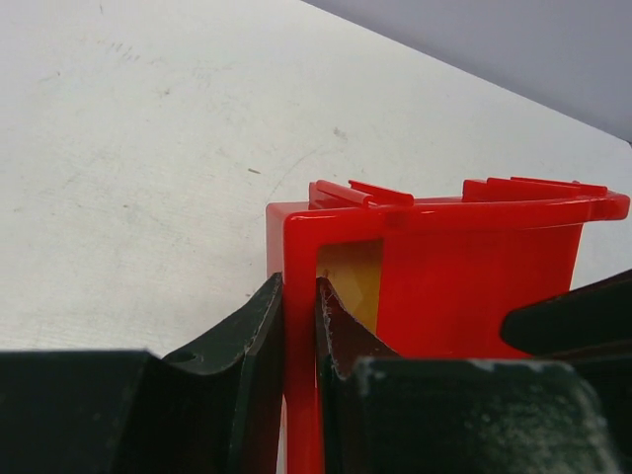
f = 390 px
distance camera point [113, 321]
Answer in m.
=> 0.274 m
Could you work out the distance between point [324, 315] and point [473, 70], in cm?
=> 71.3 cm
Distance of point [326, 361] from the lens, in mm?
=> 73 mm
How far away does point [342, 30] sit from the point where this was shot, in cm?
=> 58.2 cm
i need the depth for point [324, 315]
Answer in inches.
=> 4.0 in
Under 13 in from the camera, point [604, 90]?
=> No
